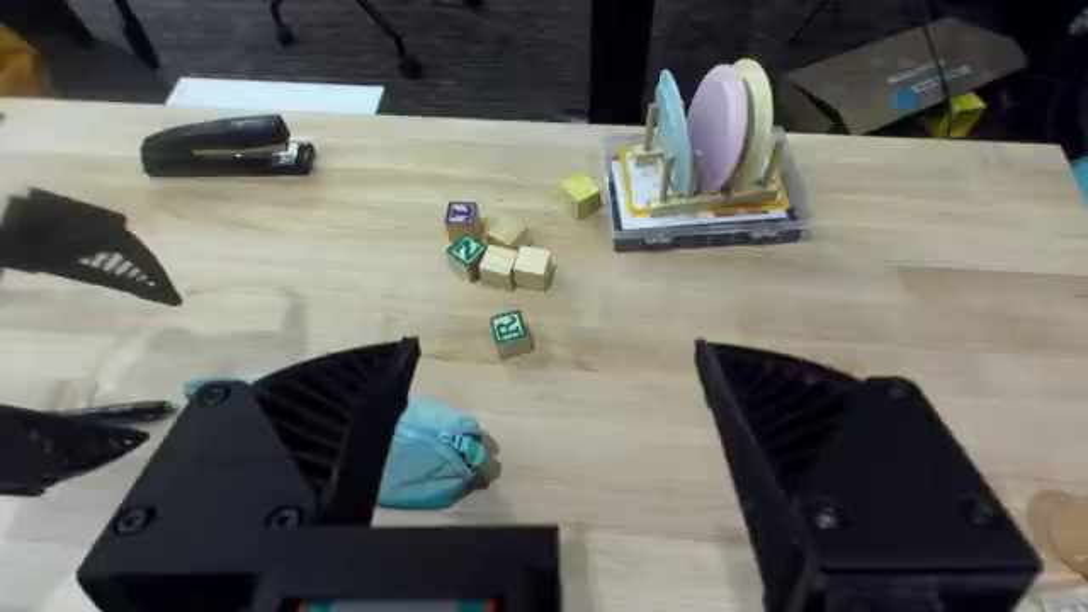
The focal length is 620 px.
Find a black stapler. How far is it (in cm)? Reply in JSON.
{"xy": [228, 147], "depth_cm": 66.9}
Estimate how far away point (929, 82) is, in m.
1.468
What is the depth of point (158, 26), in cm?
223.7
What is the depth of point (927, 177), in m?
0.666
